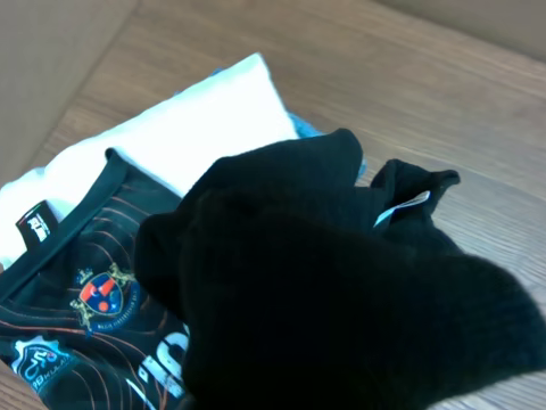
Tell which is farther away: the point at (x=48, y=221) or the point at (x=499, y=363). point at (x=48, y=221)
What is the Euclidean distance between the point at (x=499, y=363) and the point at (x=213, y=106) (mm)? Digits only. 284
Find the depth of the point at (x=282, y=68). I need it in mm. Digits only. 442
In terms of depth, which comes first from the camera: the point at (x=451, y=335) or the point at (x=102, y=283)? point at (x=451, y=335)
